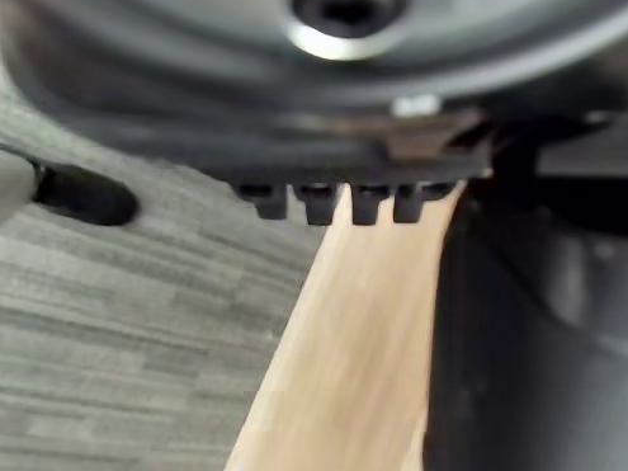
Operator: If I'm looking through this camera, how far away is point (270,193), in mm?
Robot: 94
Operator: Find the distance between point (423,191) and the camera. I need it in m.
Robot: 0.095
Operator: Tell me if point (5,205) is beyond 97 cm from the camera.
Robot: no
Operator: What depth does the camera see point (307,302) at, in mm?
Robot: 675
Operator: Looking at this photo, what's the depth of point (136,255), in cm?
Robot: 57.5
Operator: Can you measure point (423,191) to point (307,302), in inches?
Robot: 23.5
